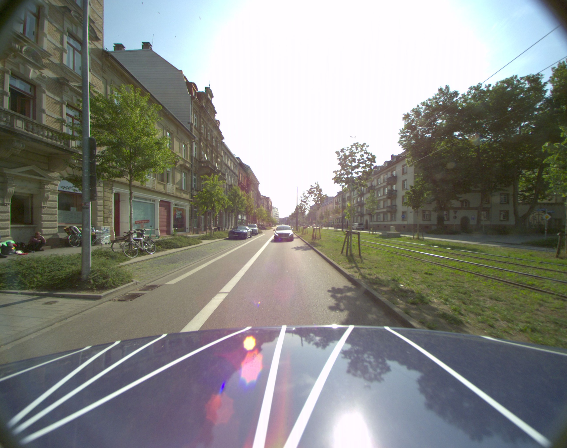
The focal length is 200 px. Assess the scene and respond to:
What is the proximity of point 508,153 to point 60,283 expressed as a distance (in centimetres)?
5127

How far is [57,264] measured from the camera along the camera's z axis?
564 centimetres

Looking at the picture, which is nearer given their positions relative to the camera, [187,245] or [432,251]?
[432,251]

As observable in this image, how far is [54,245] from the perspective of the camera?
10.1m

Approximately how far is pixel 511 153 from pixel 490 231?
13423 millimetres

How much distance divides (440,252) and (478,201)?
3798cm

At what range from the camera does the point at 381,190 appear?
49.9 metres

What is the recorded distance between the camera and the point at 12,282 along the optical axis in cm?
466

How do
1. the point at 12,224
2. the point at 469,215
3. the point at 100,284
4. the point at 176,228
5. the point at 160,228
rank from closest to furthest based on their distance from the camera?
the point at 100,284, the point at 12,224, the point at 160,228, the point at 176,228, the point at 469,215

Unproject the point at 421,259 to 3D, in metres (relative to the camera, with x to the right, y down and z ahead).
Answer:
(6.17, 1.52, 8.96)

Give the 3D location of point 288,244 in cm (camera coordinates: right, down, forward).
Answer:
(30, 149, 1606)

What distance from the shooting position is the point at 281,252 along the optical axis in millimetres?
11574

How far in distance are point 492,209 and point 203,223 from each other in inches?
2016

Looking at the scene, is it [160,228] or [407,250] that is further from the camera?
[160,228]

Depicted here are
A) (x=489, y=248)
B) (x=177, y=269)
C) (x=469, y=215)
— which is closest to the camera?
(x=177, y=269)

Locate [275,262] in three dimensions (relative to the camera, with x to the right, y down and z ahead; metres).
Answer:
(-0.41, 1.61, 8.83)

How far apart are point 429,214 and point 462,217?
19.0 feet

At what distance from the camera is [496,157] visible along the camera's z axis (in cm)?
2666

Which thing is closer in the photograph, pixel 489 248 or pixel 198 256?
pixel 198 256

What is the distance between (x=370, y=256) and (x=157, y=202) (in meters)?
18.3

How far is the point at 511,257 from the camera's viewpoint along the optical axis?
9243 mm

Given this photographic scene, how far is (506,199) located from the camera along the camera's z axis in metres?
37.2

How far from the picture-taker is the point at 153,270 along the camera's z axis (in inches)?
288
